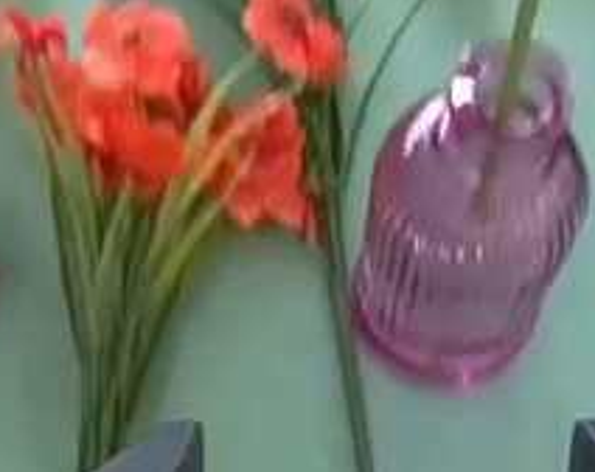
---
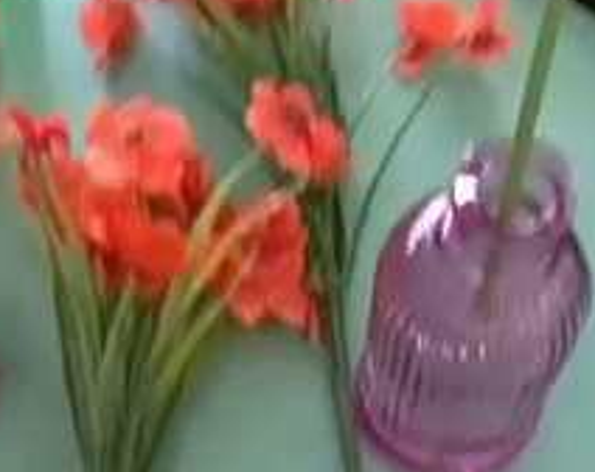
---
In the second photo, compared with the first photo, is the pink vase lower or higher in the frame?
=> lower
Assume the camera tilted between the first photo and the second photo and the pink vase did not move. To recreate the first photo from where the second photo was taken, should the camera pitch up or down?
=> down
